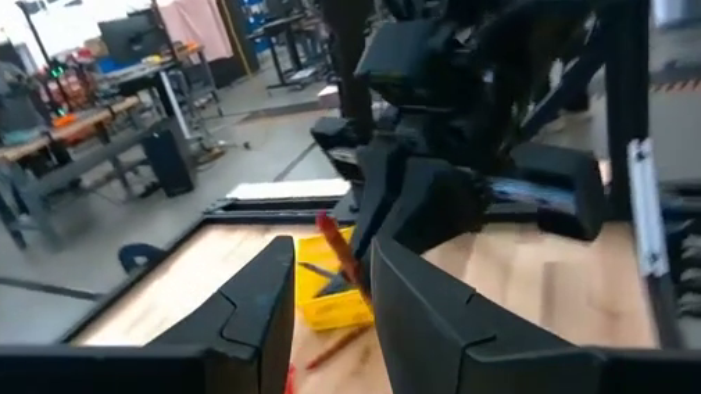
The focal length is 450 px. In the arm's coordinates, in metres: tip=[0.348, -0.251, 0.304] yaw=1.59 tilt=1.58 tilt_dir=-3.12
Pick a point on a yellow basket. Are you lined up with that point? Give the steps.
Yellow basket: at (338, 310)
Going straight down, the gripper lands: below the image
Offset right in the image ≈ -0.034 m
Offset up in the image ≈ 0.355 m
Image right, in the arm's axes = (cos(yaw), sin(yaw)) = (cos(1.59), sin(1.59)) = (-0.019, 1.000)
Image up, in the arm's axes = (-sin(yaw), cos(yaw)) = (-1.000, -0.019)
Move = offset right · image right + offset up · image up = -0.034 · (-0.019, 1.000) + 0.355 · (-1.000, -0.019) = (-0.354, -0.041) m
New position = tip + move = (0.348, -0.251) + (-0.354, -0.041) = (-0.006, -0.292) m
Length of the move = √((-0.354)² + (-0.041)²) = 0.356 m
Lined up (within 0.02 m)? 0.356 ≥ 0.02, so no
